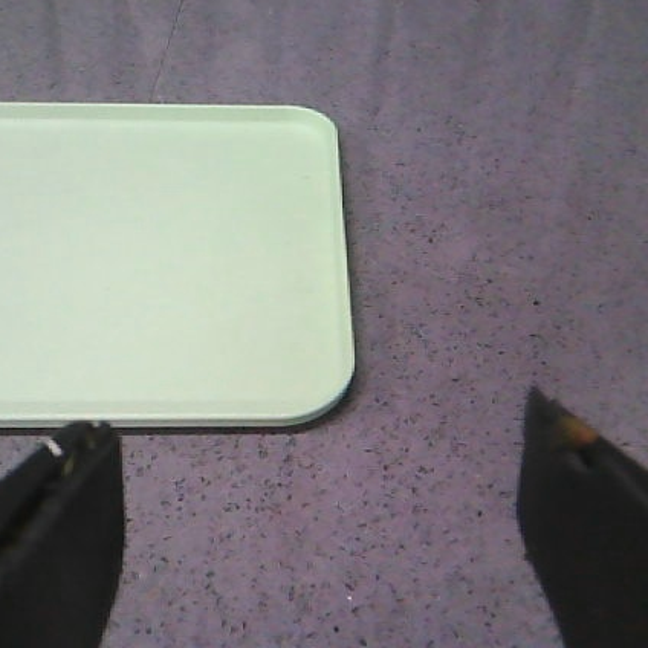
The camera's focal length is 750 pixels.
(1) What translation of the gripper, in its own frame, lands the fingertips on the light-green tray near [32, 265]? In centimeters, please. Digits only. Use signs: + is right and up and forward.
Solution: -14.9, -7.2, 28.1
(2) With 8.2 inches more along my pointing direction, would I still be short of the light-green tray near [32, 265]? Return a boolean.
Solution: true
